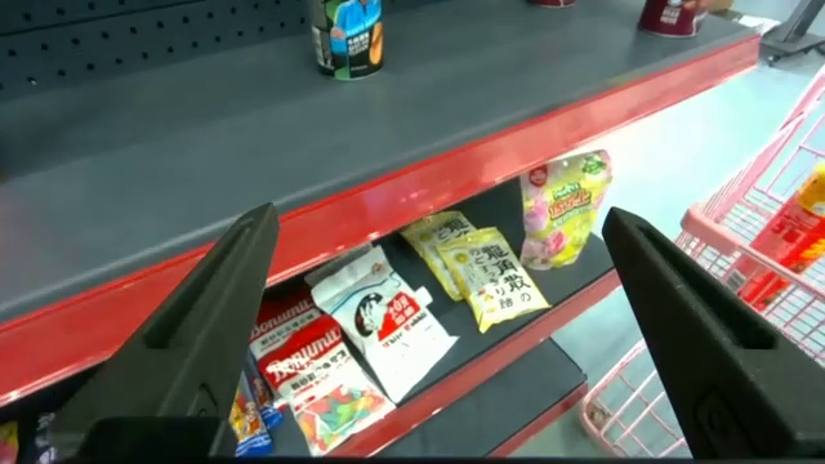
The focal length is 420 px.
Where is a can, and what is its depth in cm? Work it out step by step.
Location: (348, 26)
Edge pixels: (313, 40), (381, 37)
Size in pixels = sqrt((381 - 313)^2 + (40 - 37)^2) = 68 px
Real size ≈ 6.6 cm
Distance = focal length * real size / size in pixels = 420 * 6.6 / 68 = 40.8 cm
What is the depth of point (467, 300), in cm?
72.0
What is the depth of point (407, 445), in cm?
93.9
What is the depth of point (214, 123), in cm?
35.4
